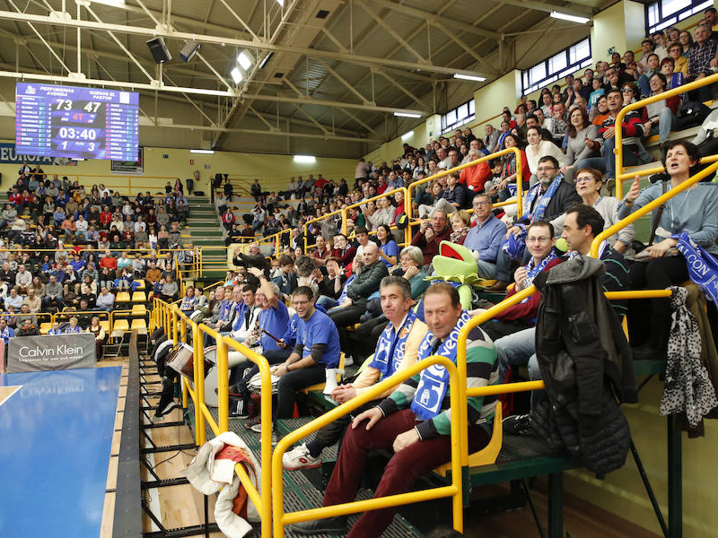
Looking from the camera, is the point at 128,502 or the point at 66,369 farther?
the point at 66,369

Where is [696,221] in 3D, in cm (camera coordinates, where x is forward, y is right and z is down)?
(334, 211, -30)

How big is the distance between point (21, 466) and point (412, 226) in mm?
5514

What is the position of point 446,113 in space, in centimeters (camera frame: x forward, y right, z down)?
(1825, 299, -533)

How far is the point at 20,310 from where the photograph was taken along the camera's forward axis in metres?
13.7

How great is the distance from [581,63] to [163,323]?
36.2ft

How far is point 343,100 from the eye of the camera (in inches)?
799

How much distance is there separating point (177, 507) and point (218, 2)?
1327 cm

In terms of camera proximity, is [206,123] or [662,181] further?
[206,123]

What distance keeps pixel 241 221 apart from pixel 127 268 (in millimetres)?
6720

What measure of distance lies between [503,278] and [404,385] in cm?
233

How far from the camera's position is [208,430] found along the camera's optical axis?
3.93m

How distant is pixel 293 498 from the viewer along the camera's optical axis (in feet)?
9.04

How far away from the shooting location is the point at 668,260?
319cm

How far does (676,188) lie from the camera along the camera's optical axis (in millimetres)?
3226

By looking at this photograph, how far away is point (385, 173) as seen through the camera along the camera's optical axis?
14.3m

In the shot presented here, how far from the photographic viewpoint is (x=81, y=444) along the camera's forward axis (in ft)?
20.7

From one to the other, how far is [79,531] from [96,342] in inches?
385

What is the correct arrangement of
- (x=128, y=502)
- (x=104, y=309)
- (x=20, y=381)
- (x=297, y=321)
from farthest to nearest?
1. (x=104, y=309)
2. (x=20, y=381)
3. (x=297, y=321)
4. (x=128, y=502)

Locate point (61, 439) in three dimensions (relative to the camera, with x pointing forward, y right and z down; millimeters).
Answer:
(6507, -3641, 2092)

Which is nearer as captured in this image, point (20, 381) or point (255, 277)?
point (255, 277)

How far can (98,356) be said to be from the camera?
13.1m

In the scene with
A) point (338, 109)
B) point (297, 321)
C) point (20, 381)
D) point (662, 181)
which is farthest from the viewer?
point (338, 109)
